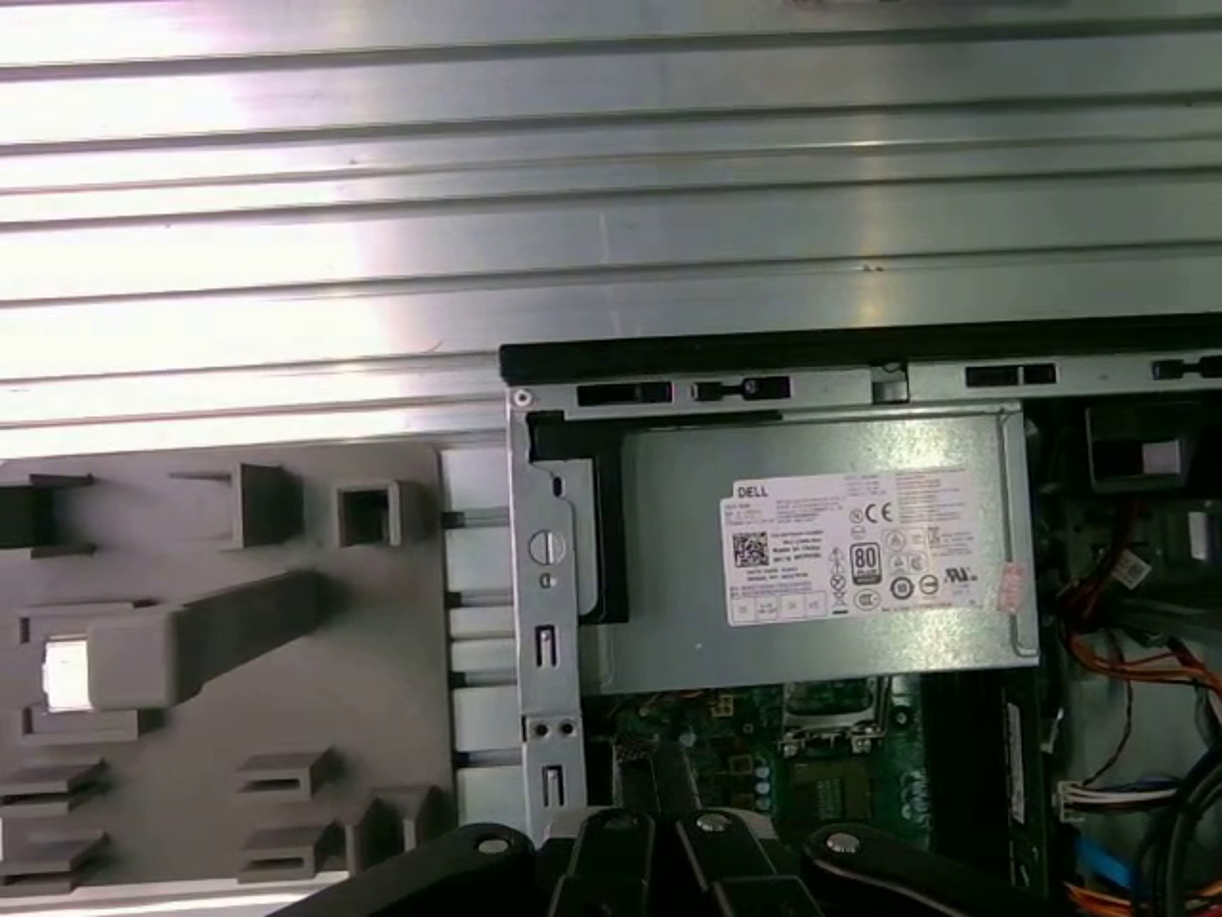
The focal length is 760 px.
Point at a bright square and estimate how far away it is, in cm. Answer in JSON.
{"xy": [67, 673], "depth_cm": 35.3}
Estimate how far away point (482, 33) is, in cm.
38.8
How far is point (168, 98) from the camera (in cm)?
38.4
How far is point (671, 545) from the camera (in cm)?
22.2
